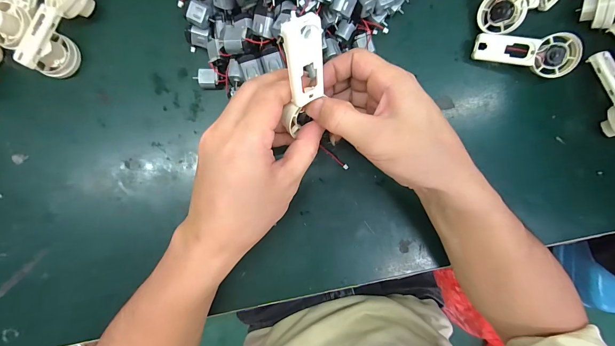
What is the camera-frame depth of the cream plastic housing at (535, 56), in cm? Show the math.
Edges: (470, 54), (582, 54)
True span across the line of sight ≈ 11.2 cm
Span in the image = 582 - 470 = 112 px
Focal length ≈ 300 px
Distance from the camera = focal length * true span / span in the image = 300 * 11.2 / 112 = 30.0 cm
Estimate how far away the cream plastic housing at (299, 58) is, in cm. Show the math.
Edges: (292, 11), (294, 137)
True span across the line of sight ≈ 8.5 cm
Span in the image = sqrt((294 - 292)^2 + (137 - 11)^2) = 126 px
Distance from the camera = focal length * true span / span in the image = 300 * 8.5 / 126 = 20.2 cm
